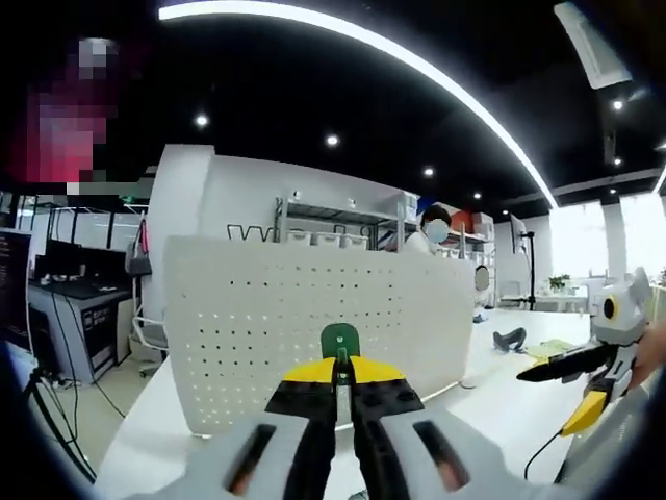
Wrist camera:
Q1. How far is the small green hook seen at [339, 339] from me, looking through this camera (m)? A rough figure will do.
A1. Depth: 0.13 metres.

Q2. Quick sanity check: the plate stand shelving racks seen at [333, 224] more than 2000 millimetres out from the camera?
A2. Yep

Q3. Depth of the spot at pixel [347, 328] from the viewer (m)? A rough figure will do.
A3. The camera is 0.14 metres from the spot at pixel [347, 328].

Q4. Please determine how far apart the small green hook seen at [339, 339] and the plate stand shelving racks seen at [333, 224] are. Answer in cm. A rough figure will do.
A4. roughly 296 centimetres

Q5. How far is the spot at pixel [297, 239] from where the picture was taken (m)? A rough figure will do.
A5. 2.27 metres from the camera.

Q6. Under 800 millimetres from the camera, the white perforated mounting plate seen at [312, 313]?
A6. Yep

